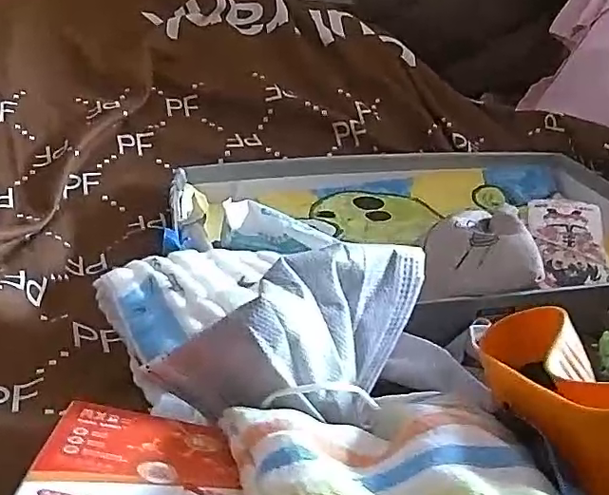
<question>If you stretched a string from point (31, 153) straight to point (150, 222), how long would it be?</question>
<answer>About 12.7cm apart.</answer>
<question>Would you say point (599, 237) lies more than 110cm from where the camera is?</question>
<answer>No</answer>
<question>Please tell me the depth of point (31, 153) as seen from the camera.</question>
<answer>It's roughly 57.1cm from the lens.</answer>
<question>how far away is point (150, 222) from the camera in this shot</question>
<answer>Depth: 55.3cm.</answer>
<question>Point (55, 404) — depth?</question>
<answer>The camera is 31.6cm from point (55, 404).</answer>
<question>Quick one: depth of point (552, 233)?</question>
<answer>The depth is 46.6cm.</answer>
